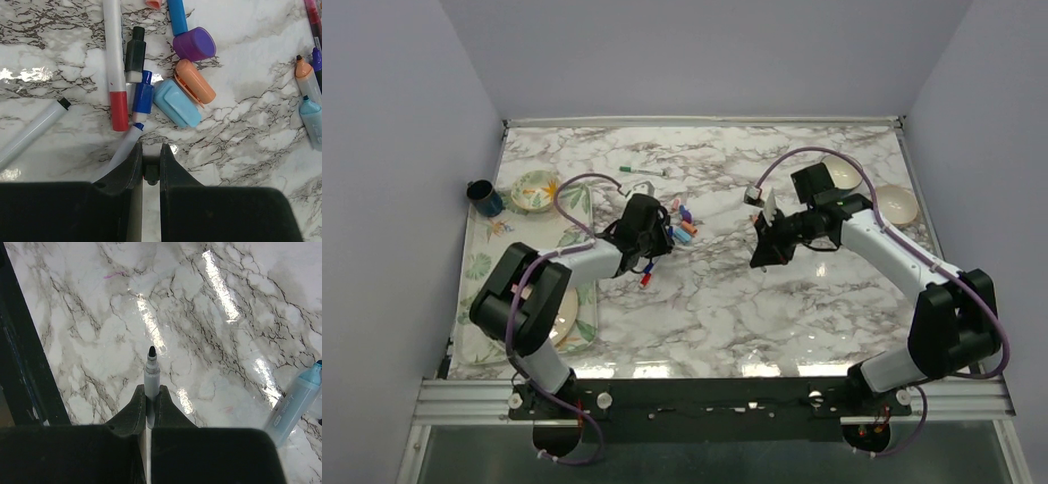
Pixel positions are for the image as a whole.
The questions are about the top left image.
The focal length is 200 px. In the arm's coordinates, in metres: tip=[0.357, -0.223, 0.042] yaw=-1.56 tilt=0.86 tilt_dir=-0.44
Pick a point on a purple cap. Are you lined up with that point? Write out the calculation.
Purple cap: at (193, 44)
Going straight down, the gripper lands at: (142, 142)
Gap right in the image ≈ 0.030 m
Gap up in the image ≈ 0.078 m
Image right, in the arm's axes = (cos(yaw), sin(yaw)) = (cos(-1.56), sin(-1.56)) = (0.011, -1.000)
Image up, in the arm's axes = (-sin(yaw), cos(yaw)) = (1.000, 0.011)
Move = gap right × image right + gap up × image up = 0.030 × (0.011, -1.000) + 0.078 × (1.000, 0.011) = (0.078, -0.029) m
Target = tip + move = (0.357, -0.223) + (0.078, -0.029) = (0.435, -0.252) m
Length of the move = √(0.078² + (-0.029)²) = 0.083 m
Lined up (within 0.02 m)? 0.083 ≥ 0.02, so no
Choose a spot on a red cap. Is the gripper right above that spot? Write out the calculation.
Red cap: at (119, 108)
Going straight down, the gripper lands at: (142, 142)
Gap right in the image ≈ -0.022 m
Gap up in the image ≈ 0.030 m
Image right, in the arm's axes = (cos(yaw), sin(yaw)) = (cos(-1.56), sin(-1.56)) = (0.011, -1.000)
Image up, in the arm's axes = (-sin(yaw), cos(yaw)) = (1.000, 0.011)
Move = gap right × image right + gap up × image up = -0.022 × (0.011, -1.000) + 0.030 × (1.000, 0.011) = (0.030, 0.022) m
Target = tip + move = (0.357, -0.223) + (0.030, 0.022) = (0.387, -0.201) m
Length of the move = √(0.030² + 0.022²) = 0.037 m
Lined up (within 0.02 m)? 0.037 ≥ 0.02, so no
